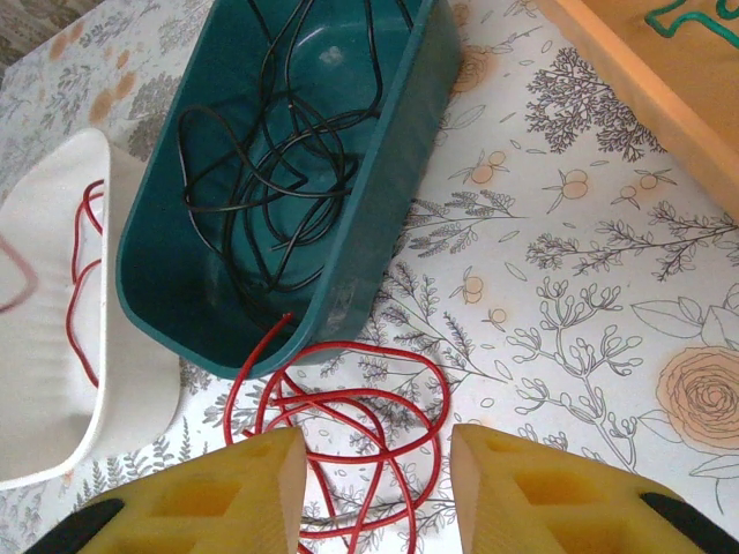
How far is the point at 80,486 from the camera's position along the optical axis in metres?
0.35

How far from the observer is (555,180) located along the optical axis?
0.717 ft

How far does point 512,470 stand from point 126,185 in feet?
1.08

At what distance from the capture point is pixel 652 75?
144 mm

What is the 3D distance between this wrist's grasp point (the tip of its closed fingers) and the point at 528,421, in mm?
131

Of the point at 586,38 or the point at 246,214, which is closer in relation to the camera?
the point at 586,38

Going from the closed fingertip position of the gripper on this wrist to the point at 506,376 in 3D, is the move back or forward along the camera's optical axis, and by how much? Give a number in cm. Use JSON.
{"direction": "forward", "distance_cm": 11.7}

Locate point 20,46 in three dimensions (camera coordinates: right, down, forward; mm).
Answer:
(-487, -318, 617)

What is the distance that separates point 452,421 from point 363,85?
8.26 inches

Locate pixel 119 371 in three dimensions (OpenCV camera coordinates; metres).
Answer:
(-0.152, 0.057, 0.269)

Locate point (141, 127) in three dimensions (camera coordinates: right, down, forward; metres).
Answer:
(-0.217, -0.140, 0.419)

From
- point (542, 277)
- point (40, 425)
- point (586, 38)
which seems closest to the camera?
point (586, 38)

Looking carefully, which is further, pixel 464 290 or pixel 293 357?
pixel 464 290

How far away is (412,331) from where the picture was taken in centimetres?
23.9

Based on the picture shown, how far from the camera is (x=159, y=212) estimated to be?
28.4 cm

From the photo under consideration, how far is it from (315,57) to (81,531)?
0.32m

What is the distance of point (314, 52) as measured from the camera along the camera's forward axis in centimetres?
31.4

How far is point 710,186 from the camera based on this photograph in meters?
0.17

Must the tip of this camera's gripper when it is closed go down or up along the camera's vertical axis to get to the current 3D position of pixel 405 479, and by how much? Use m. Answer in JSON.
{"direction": "down", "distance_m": 0.065}

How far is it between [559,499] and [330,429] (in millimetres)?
192

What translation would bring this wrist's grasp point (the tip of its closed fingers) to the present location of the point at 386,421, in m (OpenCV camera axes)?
(0.006, 0.040, 0.142)

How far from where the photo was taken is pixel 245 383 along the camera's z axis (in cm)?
28.7

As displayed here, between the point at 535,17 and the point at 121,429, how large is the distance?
1.107 ft

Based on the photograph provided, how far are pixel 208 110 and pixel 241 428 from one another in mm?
197

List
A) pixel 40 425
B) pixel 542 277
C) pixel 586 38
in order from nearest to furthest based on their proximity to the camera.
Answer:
pixel 586 38 < pixel 542 277 < pixel 40 425

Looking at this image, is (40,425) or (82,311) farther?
(82,311)

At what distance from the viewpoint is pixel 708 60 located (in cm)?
19.3
